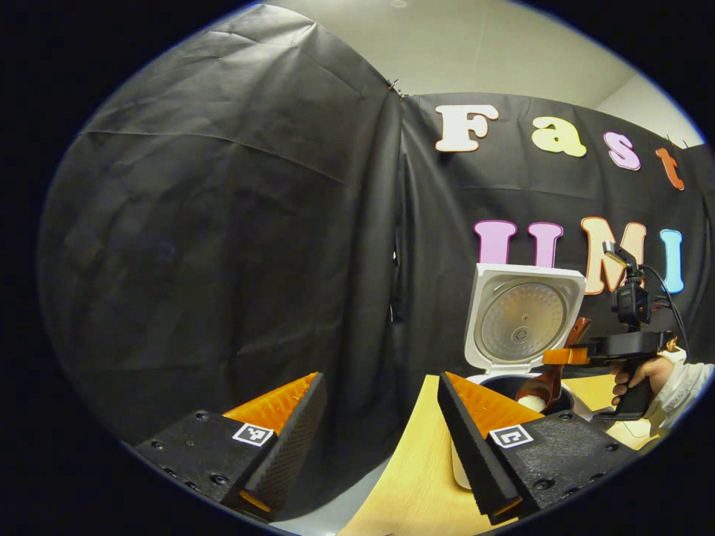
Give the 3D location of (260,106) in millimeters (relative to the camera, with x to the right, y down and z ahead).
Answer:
(-179, -314, 295)

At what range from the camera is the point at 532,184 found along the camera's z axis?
629 mm

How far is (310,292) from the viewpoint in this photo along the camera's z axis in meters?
0.485

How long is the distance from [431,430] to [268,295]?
0.468 metres

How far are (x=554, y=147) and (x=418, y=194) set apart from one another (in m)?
0.615

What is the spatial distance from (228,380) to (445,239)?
31.09 inches

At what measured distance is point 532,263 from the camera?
644 mm

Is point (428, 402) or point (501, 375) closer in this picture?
point (501, 375)

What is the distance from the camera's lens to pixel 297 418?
86 mm

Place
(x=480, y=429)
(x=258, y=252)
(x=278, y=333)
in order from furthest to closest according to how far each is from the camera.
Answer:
(x=278, y=333) > (x=258, y=252) > (x=480, y=429)

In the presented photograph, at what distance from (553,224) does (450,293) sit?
1.529 ft

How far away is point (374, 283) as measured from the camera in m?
0.718

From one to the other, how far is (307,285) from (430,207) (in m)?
0.577

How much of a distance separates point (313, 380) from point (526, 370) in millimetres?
481

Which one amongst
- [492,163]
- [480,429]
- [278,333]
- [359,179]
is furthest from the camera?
[492,163]

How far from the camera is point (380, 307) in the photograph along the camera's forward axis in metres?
0.737

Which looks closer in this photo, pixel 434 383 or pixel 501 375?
pixel 501 375

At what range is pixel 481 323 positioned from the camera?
0.388 m

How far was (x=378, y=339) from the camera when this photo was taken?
0.735 metres

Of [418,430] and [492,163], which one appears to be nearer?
[418,430]

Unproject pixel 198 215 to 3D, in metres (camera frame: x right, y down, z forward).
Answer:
(-0.220, -0.081, 0.266)

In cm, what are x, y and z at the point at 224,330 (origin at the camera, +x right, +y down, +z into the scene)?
(-20.6, 10.5, 31.3)

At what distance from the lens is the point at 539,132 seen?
579 millimetres
